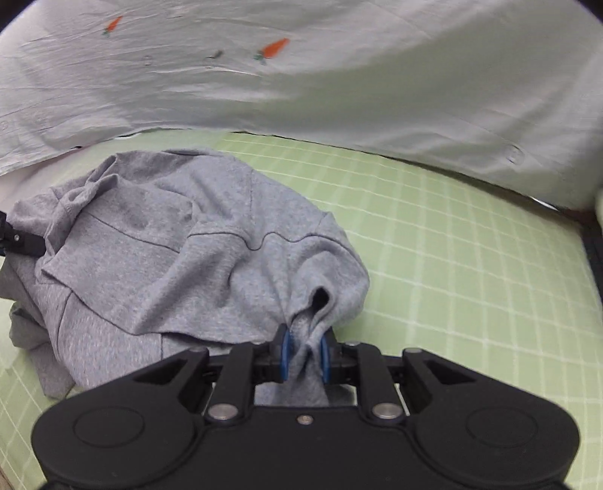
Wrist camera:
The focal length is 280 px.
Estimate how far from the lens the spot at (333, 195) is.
It's about 0.359 metres away.
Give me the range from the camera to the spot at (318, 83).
0.404 metres or so.
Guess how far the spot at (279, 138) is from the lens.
The spot at (279, 138) sits about 0.491 metres away.
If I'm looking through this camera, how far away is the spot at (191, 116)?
0.528 metres from the camera.
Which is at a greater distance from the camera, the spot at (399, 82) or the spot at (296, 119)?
Probably the spot at (296, 119).
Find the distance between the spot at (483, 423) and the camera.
Roughly 0.045 metres.
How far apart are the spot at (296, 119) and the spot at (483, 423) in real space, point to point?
I'd say 0.525 metres.
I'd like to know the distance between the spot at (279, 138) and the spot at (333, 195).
Close to 0.215 metres.
